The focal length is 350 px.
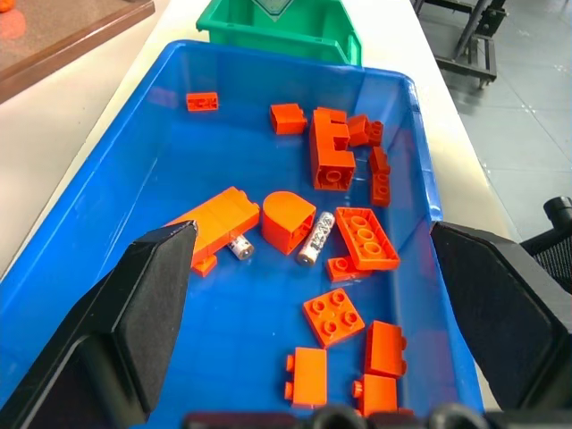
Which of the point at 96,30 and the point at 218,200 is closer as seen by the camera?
the point at 218,200

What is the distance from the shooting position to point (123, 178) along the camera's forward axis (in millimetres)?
246

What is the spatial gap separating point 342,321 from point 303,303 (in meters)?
0.028

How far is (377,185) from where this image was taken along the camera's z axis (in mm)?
295

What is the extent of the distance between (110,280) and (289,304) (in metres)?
0.171

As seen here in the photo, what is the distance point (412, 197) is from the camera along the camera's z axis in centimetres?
24.9

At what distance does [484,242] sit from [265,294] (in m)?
0.171

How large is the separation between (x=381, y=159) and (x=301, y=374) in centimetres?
19.6

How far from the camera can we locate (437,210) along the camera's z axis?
22.4 centimetres

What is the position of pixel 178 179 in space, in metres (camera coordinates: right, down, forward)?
(-0.087, -0.031, 0.286)

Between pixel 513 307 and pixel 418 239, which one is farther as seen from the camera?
pixel 418 239

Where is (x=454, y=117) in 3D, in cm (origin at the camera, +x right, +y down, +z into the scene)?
(19.4, -11.5, 40.2)

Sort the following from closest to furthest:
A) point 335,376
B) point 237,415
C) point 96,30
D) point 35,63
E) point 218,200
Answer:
1. point 237,415
2. point 335,376
3. point 218,200
4. point 35,63
5. point 96,30

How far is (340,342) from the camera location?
0.216 metres

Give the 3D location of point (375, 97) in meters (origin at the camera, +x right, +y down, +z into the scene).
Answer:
(0.087, -0.116, 0.340)

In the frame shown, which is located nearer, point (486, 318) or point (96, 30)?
point (486, 318)

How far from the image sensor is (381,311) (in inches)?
9.09

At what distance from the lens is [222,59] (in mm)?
326

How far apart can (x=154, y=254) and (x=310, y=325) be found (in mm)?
165

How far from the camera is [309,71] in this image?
0.328m

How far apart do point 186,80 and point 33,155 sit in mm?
147

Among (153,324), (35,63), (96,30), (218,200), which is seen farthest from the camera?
(96,30)

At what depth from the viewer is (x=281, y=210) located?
0.243m
